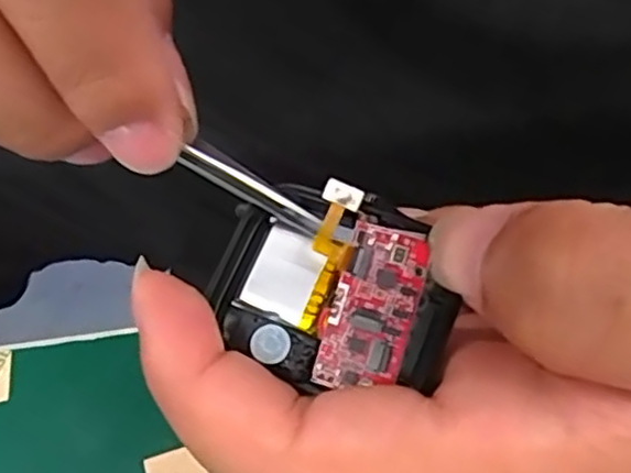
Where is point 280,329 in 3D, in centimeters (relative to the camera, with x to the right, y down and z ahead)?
(-0.6, 1.7, 13.0)

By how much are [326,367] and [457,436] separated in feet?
0.099

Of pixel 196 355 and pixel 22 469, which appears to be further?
pixel 22 469

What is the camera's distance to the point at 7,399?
0.191 meters

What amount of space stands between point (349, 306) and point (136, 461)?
0.281ft

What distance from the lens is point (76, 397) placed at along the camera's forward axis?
19.3 cm

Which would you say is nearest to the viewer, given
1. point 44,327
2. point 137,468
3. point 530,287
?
point 530,287

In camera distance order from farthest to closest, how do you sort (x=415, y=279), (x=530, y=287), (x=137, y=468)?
(x=137, y=468)
(x=415, y=279)
(x=530, y=287)

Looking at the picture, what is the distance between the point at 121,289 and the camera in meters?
1.084

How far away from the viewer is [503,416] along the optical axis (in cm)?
10.5

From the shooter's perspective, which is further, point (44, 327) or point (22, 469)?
point (44, 327)

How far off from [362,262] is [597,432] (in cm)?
4.7

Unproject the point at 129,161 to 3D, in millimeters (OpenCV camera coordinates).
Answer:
(-33, -13, 128)

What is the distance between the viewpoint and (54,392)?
0.194 metres

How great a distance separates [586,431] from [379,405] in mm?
29

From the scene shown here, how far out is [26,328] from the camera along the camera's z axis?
3.375 feet

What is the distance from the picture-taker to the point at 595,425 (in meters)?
0.102

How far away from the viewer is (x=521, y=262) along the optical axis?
0.337ft

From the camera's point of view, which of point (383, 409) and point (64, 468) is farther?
point (64, 468)

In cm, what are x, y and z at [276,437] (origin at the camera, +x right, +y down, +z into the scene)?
(-0.6, 3.0, 10.9)

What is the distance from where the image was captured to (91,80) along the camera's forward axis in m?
0.111

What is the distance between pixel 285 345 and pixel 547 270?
5.0cm

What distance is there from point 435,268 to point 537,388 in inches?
1.09
